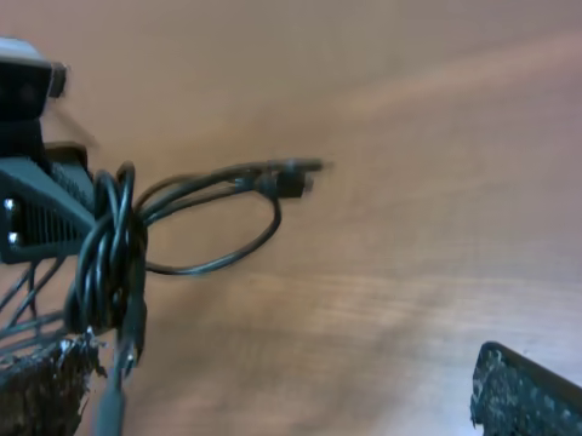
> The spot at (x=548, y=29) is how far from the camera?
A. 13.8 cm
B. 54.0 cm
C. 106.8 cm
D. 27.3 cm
B
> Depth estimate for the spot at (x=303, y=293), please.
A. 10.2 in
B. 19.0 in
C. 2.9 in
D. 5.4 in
B
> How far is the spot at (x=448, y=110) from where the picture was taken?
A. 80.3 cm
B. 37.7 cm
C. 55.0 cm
C
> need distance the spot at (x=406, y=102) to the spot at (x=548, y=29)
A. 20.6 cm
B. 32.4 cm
A
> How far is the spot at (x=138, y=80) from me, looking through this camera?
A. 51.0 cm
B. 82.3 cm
B
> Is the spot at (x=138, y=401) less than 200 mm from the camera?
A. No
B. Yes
A
